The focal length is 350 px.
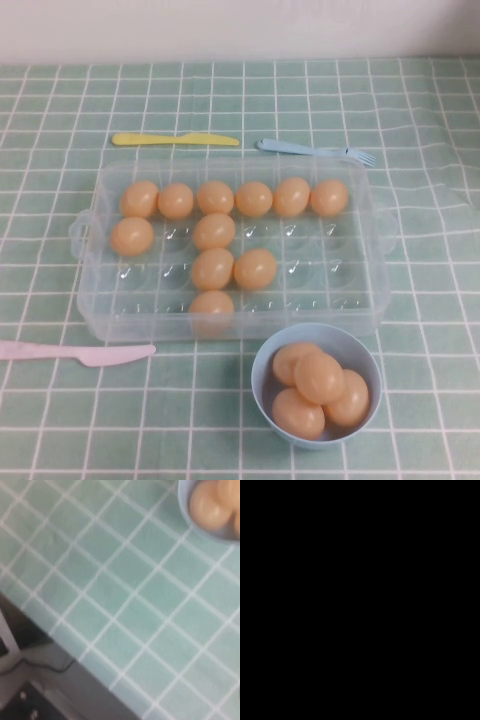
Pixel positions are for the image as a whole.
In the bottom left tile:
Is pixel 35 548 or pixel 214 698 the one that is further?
pixel 35 548

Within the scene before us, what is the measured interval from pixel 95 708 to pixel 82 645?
0.233 ft

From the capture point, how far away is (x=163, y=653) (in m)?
0.368

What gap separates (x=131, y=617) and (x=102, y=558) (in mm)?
77

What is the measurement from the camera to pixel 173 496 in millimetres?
387

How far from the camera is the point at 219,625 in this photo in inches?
14.01

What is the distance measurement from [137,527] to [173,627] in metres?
0.121

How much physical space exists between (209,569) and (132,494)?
0.125 m

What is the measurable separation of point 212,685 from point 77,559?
0.673 feet

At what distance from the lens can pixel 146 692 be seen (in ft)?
1.209

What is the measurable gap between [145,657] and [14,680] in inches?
6.37

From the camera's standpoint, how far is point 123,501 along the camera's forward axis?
403 millimetres

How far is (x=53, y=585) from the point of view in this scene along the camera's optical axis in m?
0.413

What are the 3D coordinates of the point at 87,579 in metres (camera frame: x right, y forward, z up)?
(-0.038, 0.402, 0.024)

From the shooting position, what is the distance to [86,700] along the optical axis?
1.275ft

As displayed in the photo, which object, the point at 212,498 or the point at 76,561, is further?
the point at 76,561

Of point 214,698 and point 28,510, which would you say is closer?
point 214,698

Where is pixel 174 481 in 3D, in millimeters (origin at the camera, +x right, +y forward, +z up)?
(61, 389, 132)

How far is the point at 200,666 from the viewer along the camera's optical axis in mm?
356

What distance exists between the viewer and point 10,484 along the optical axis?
1.465ft

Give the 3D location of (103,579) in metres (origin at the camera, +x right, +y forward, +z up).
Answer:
(-0.019, 0.397, 0.024)
